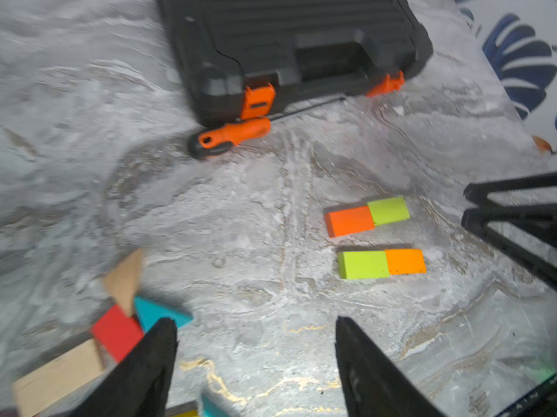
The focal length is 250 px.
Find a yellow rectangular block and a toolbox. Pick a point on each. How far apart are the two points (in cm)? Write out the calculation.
Yellow rectangular block: pixel (60, 376), depth ≈ 20.9 cm
Toolbox: pixel (270, 45), depth ≈ 28.8 cm
Offset in the image plane ≈ 34.9 cm
Depth offset = 28.8 − 20.9 = 7.9 cm
Distance = √(offset in the image plane² + depth offset²) = √(34.9² + 7.9²) = 35.8 cm
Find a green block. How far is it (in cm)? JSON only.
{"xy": [361, 264], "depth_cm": 30.3}
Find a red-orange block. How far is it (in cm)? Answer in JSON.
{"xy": [346, 222], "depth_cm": 31.4}
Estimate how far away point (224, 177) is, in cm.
31.0
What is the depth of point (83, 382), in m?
0.212
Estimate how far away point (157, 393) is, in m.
0.082
